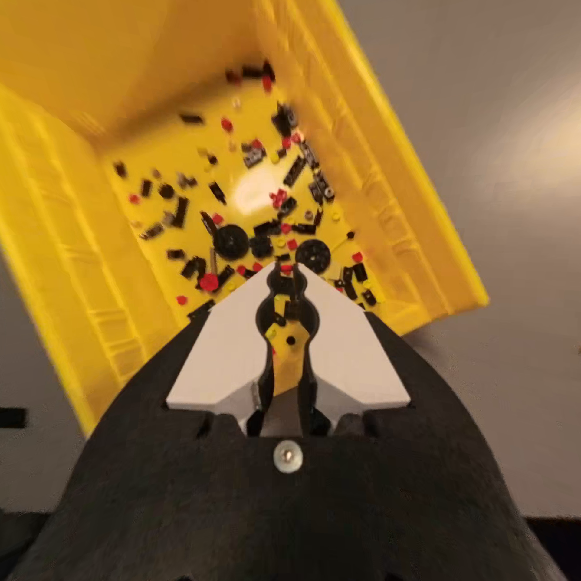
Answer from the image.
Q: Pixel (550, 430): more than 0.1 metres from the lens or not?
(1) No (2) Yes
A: (2) Yes
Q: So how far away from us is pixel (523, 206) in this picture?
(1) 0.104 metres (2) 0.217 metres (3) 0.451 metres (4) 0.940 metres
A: (2) 0.217 metres
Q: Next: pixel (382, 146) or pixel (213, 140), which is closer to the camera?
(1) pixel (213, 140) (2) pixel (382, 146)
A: (2) pixel (382, 146)
